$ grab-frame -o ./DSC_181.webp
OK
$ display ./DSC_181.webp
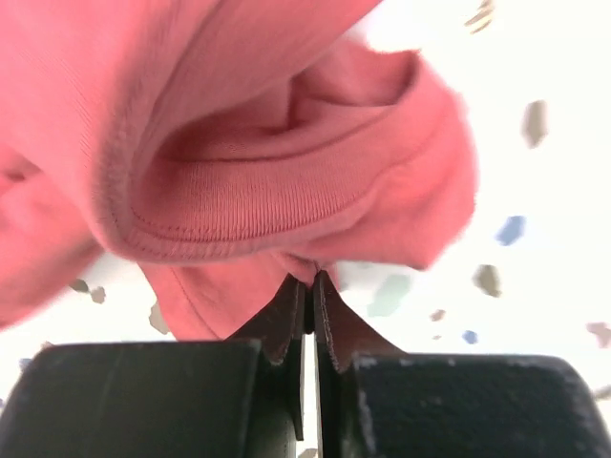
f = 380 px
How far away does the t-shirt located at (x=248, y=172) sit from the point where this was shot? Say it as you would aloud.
thirteen centimetres
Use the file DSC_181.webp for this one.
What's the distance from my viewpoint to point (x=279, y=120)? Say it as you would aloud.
fourteen centimetres
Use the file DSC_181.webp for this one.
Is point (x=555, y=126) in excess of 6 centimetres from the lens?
yes
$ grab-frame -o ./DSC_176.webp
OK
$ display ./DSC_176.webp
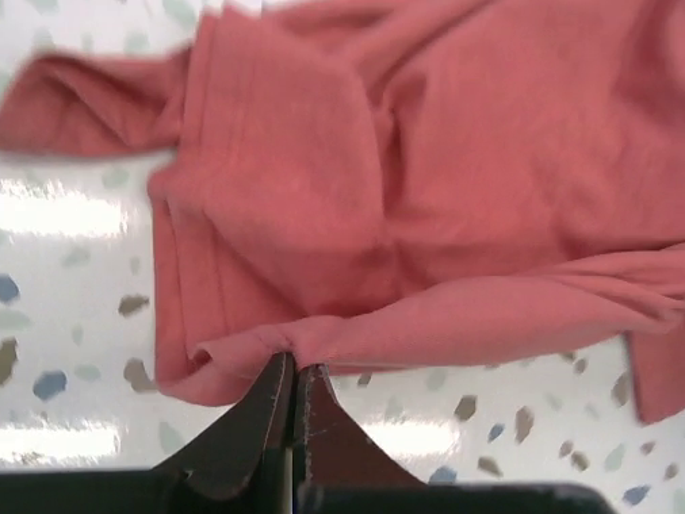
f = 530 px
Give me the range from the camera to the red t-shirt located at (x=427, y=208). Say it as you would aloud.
twenty-eight centimetres
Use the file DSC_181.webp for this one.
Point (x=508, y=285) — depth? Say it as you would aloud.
eighteen centimetres
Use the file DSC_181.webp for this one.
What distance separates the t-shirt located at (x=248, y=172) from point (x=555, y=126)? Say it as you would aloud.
thirteen centimetres
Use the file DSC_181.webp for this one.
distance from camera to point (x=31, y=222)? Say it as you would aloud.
sixteen centimetres
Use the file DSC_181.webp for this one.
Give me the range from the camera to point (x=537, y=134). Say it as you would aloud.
fifteen centimetres
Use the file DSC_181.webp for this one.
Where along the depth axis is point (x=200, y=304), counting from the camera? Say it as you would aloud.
eighteen centimetres
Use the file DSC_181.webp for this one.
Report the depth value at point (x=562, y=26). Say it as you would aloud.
fourteen centimetres
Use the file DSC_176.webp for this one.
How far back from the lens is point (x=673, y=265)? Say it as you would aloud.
twenty-seven centimetres
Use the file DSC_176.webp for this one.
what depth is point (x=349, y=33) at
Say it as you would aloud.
twenty-nine centimetres
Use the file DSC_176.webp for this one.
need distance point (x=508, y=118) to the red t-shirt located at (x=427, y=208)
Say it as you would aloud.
seven centimetres
